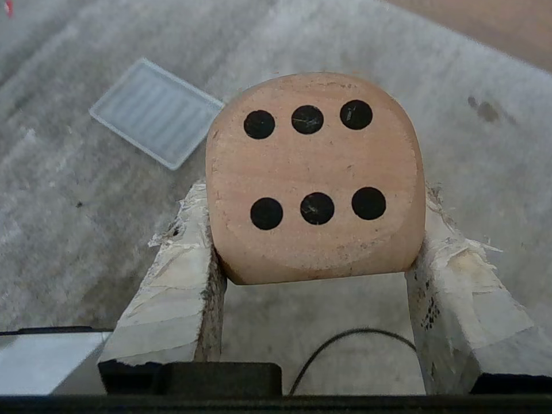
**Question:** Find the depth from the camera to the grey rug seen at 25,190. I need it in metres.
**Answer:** Close to 0.790 metres.

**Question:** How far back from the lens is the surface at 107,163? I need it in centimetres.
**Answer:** The surface at 107,163 sits about 79.2 centimetres away.

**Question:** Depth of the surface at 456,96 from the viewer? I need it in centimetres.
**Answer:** About 76.4 centimetres.

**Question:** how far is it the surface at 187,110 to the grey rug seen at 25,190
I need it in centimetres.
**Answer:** Roughly 38.5 centimetres.

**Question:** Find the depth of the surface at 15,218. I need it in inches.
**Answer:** Around 30.3 inches.

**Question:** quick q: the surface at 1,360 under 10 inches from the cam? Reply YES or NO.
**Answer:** NO

